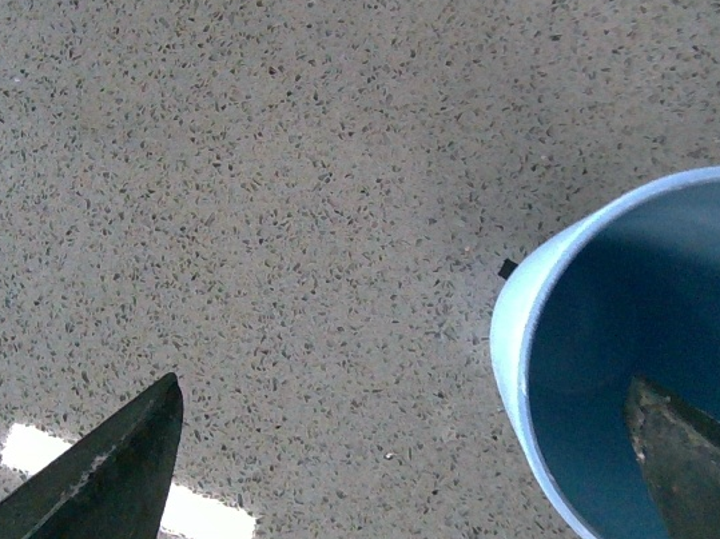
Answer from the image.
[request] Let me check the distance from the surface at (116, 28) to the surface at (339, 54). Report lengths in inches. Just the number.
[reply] 3.8
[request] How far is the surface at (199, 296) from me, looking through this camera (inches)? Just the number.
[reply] 8.5
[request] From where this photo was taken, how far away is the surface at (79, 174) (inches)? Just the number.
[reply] 8.7
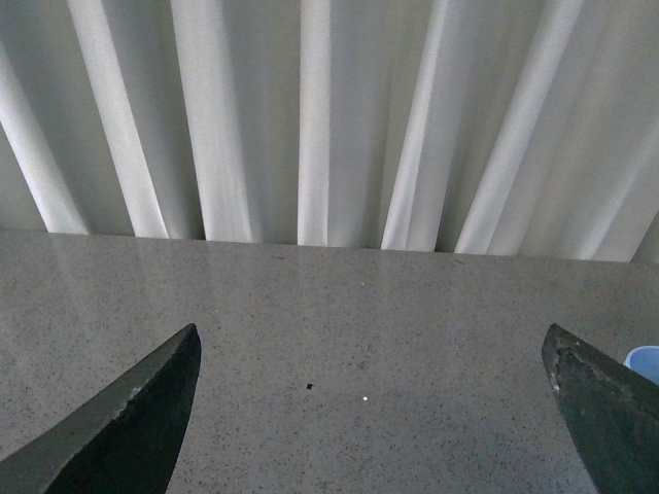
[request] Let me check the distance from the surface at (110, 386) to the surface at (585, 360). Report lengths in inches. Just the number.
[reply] 3.7
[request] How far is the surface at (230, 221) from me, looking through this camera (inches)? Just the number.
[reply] 25.9
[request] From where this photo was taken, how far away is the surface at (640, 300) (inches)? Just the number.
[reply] 22.4
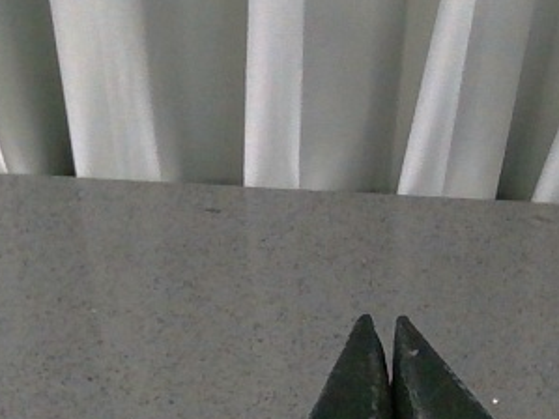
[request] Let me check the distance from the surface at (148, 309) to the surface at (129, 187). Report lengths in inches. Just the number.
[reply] 6.6
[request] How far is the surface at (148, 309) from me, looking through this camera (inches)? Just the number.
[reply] 20.8
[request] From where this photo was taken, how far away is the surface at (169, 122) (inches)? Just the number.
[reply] 25.4
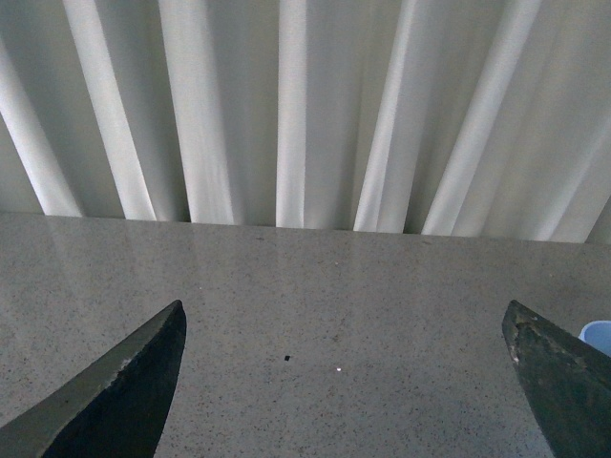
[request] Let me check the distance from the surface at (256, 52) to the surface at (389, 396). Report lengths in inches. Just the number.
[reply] 18.8
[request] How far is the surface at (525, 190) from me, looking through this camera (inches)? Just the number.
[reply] 24.7
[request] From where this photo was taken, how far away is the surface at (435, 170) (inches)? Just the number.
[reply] 24.1
